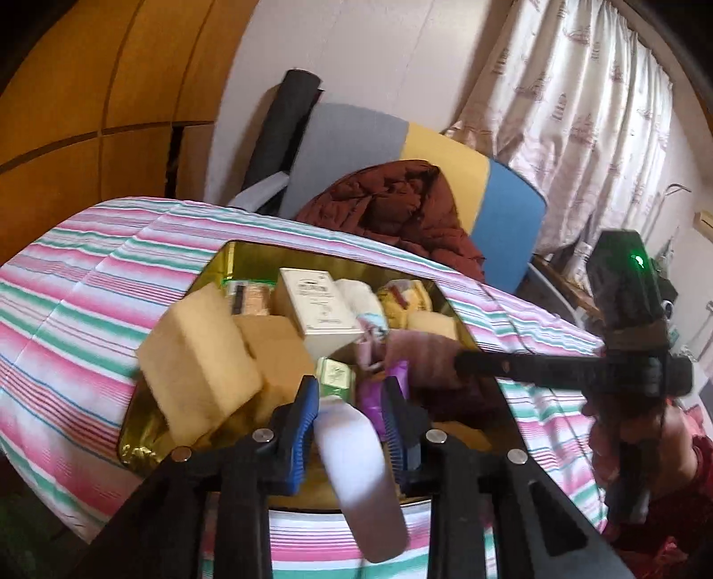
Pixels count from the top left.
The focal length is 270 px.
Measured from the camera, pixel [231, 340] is 14 centimetres away.
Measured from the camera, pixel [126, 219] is 36 centimetres away.
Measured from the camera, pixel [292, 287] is 24 centimetres away.
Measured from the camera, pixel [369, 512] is 7 centimetres away.
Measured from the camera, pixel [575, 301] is 97 centimetres away.
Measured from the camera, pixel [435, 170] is 84 centimetres away.
